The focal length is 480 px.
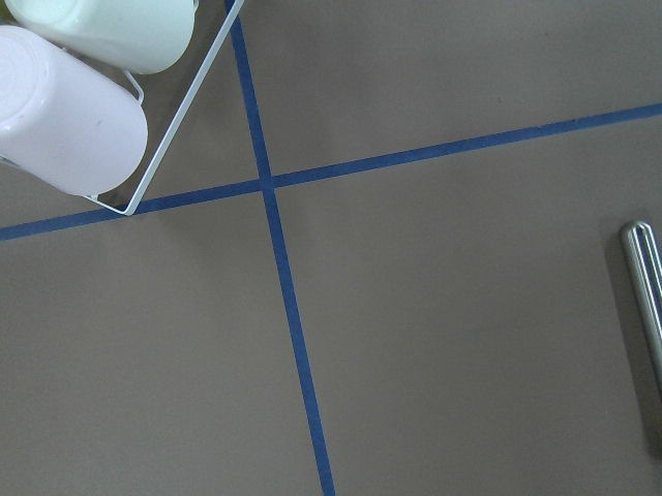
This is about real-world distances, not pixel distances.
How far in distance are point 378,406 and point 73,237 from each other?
27.6cm

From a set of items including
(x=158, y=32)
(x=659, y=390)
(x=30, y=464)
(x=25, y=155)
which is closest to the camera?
(x=25, y=155)

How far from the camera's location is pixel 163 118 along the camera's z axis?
384 millimetres

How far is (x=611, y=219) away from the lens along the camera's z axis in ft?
1.33

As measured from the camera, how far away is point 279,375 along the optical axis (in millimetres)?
384

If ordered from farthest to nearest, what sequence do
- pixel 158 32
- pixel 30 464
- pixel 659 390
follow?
pixel 659 390, pixel 30 464, pixel 158 32

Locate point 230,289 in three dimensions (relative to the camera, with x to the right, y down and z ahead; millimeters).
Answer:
(-81, 31, 384)

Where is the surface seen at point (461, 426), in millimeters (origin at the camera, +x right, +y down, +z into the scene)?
(106, 143, 391)

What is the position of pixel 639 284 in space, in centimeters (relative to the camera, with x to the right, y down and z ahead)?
(25.0, 2.8, 39.0)

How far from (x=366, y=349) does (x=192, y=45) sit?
283 millimetres

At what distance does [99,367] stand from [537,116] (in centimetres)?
41.0

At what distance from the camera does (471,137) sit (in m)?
0.40

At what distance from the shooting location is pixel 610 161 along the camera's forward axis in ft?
1.34

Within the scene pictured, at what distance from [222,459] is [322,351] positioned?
11.4cm

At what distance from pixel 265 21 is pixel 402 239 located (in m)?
0.21

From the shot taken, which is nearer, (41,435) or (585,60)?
(41,435)

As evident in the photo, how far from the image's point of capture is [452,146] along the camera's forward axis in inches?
15.75

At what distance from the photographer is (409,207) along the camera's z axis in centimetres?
39.6

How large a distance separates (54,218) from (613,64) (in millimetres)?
481

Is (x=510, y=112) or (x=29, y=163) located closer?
(x=29, y=163)

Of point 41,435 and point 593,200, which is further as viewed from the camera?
point 593,200

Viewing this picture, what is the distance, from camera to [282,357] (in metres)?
0.39

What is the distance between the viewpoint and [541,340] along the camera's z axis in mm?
398
